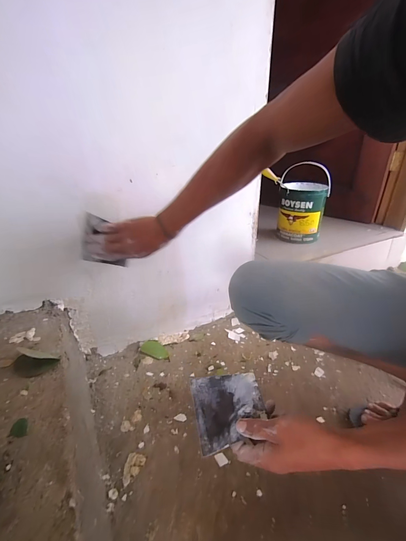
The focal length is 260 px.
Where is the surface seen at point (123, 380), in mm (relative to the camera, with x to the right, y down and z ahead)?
(-185, 256, 606)

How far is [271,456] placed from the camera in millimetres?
301

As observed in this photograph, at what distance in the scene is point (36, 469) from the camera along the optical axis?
296mm

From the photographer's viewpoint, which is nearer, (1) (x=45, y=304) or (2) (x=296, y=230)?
(1) (x=45, y=304)

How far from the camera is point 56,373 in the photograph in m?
0.414

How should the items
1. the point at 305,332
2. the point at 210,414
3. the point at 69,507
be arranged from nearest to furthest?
1. the point at 69,507
2. the point at 210,414
3. the point at 305,332

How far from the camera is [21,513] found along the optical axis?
0.859 feet

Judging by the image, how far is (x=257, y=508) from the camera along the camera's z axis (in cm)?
40.5

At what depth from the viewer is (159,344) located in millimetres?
707

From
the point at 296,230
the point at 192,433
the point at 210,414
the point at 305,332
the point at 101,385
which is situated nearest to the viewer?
the point at 210,414

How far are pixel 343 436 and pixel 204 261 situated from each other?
1.639 ft

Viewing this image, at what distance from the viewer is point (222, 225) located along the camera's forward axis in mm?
680

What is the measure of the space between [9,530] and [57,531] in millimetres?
45

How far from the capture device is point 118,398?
56.2 centimetres

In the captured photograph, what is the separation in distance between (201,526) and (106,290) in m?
0.453

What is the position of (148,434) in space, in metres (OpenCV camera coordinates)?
(-0.105, 0.313, 0.499)

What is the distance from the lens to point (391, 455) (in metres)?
0.263

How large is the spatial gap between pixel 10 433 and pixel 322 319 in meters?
0.459

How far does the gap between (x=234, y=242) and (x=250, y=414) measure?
461 mm

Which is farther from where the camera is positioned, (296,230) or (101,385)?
(296,230)

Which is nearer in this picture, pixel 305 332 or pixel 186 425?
pixel 305 332

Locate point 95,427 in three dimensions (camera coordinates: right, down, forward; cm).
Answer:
(-20.4, 29.8, 49.4)

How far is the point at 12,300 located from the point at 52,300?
0.230 feet
